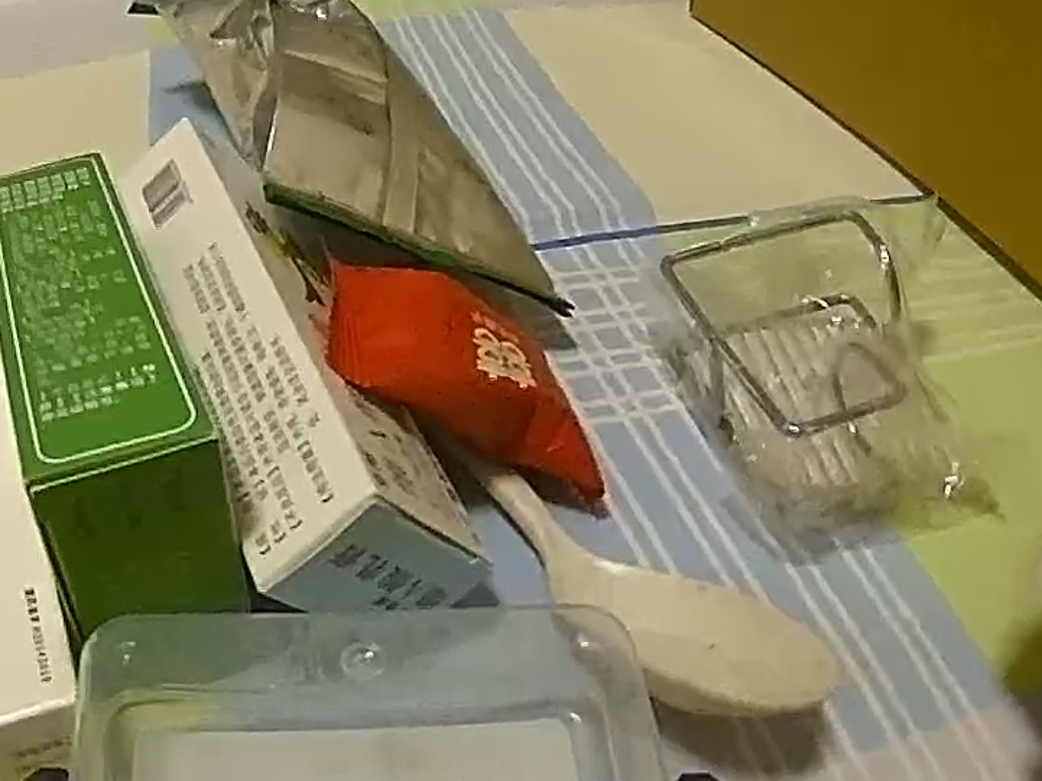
> How long is the red packet at pixel column 412, row 334 in actual size in cm?
That's around 5.7 cm.
> What's the camera's distance to the white spoon in cm?
That's 18.1 cm.
> What's the camera depth reading for the green box in cm?
Estimated at 16.0 cm.
> How far apart are the white spoon at pixel column 717, row 648 and the red packet at pixel column 412, row 334 in real space, point to point in cm?
Estimated: 8.1 cm.
> camera to the red packet at pixel column 412, row 334 distance pls
I need it in cm.
Its depth is about 20.4 cm.
